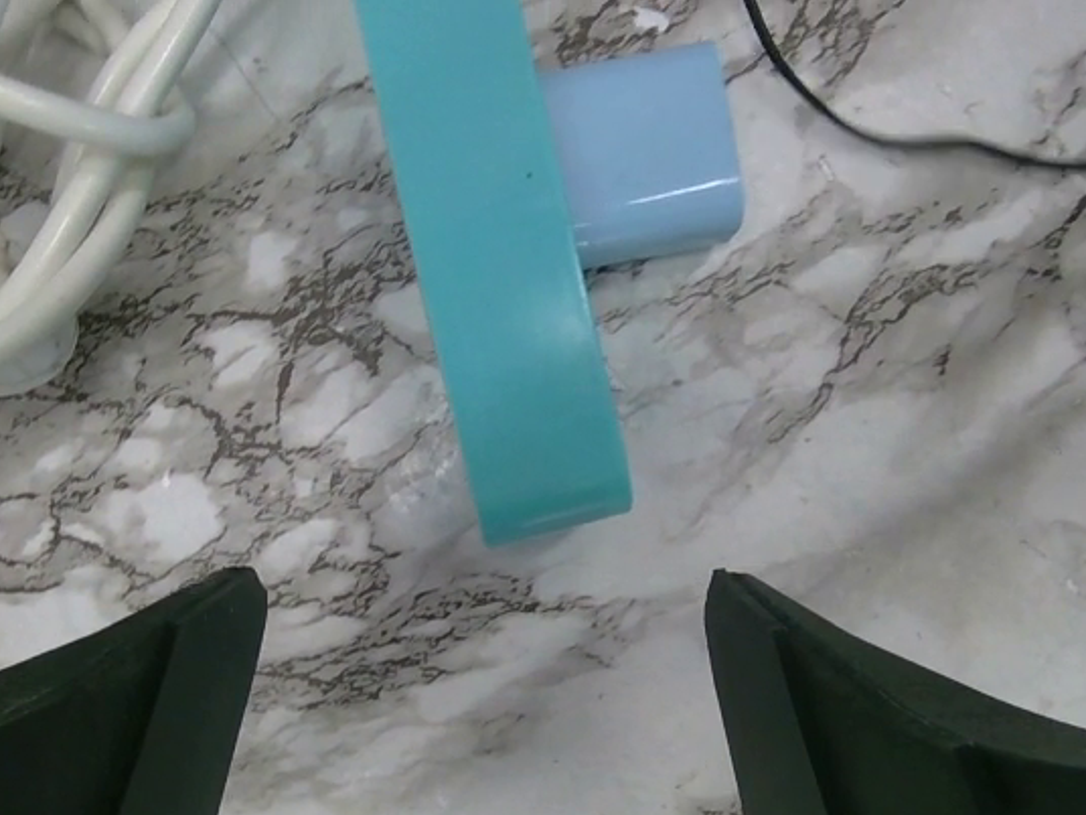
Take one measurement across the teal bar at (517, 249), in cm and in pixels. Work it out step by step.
Real size ≈ 3.0 cm
Edges: (419, 272), (573, 237)
Size in the image = sqrt((573 - 419)^2 + (272 - 237)^2) = 158 px
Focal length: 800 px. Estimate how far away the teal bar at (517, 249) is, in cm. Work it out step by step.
Distance from the camera = focal length * real size / size in the image = 800 * 3.0 / 158 = 15.2 cm
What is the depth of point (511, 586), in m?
0.20
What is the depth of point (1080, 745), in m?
0.07
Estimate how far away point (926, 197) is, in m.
0.20
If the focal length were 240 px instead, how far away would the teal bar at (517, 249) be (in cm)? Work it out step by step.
Distance from the camera = focal length * real size / size in the image = 240 * 3.0 / 158 = 4.6 cm
